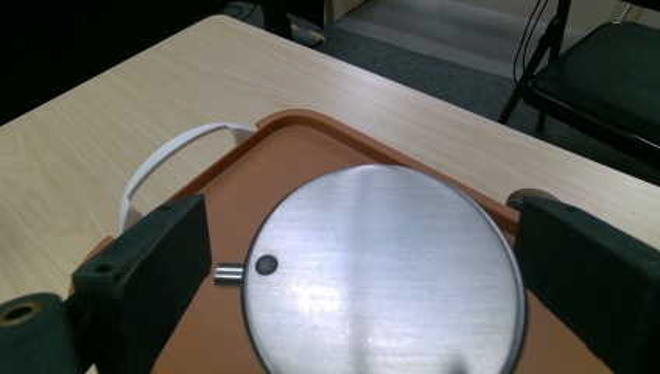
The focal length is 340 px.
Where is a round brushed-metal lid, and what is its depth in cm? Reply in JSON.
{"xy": [383, 292], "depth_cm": 5.9}
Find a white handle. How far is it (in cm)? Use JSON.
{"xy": [129, 214], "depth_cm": 18.4}
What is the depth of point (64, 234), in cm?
31.1
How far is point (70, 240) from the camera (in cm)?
30.5
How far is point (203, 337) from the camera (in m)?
0.16
